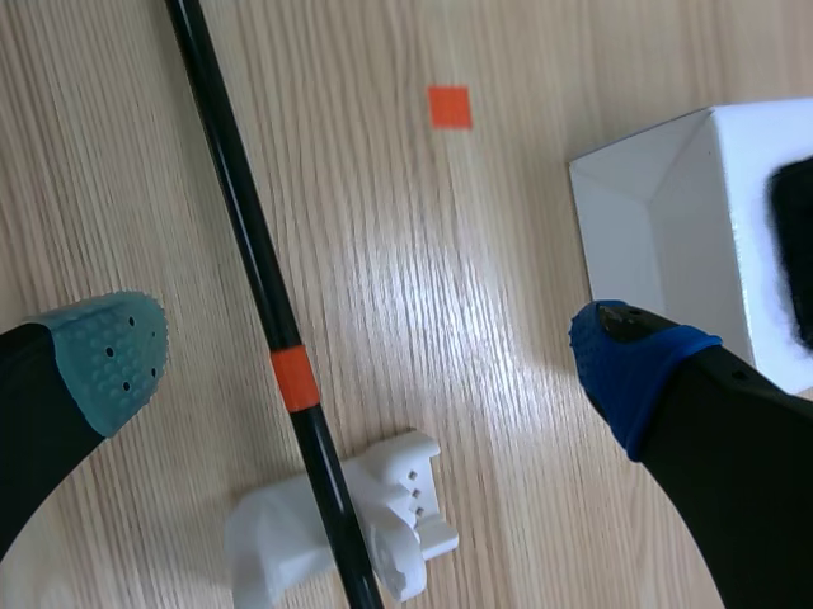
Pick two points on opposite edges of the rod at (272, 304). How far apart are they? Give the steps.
Real size: about 1.0 cm
Edge pixels: (258, 309), (289, 300)
Apparent size = sqrt((289 - 258)^2 + (309 - 300)^2) = 32 px
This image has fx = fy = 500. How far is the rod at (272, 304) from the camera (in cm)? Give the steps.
Depth = focal length * real size / apparent size = 500 * 1.0 / 32 = 15.6 cm
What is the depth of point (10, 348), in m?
0.074
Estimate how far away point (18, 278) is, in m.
0.163
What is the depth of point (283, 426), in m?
0.195
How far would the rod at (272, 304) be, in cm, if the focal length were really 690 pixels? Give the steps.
Depth = focal length * real size / apparent size = 690 * 1.0 / 32 = 21.6 cm
